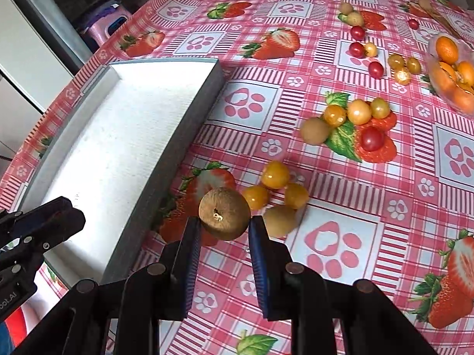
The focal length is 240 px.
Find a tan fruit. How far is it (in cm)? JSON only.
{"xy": [224, 210], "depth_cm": 11.1}
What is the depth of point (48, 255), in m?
0.209
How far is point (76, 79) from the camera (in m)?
0.323
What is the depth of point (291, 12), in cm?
33.2
